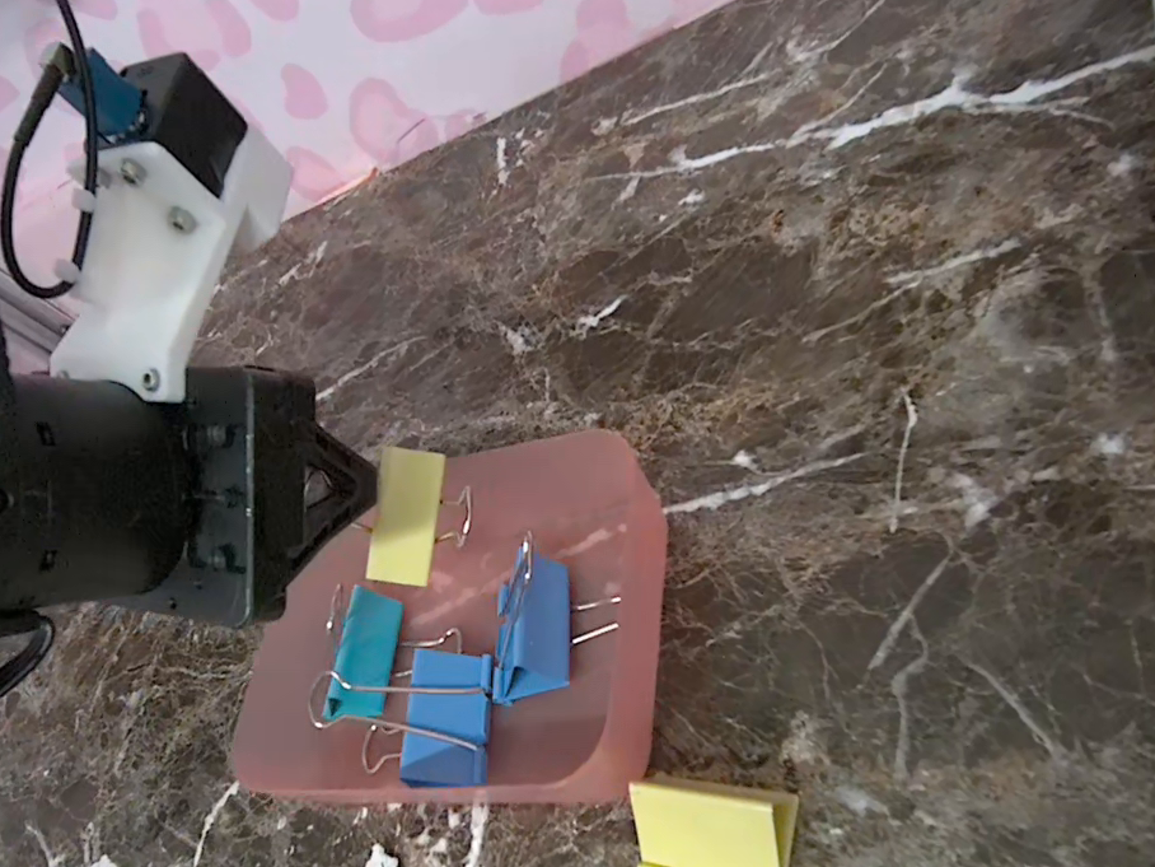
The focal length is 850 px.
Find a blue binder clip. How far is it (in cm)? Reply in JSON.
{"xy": [534, 599], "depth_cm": 34.4}
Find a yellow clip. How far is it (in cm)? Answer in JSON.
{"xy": [407, 471], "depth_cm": 34.4}
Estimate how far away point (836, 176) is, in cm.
37.6
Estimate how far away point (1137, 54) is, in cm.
32.3
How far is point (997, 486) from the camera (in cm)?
28.7
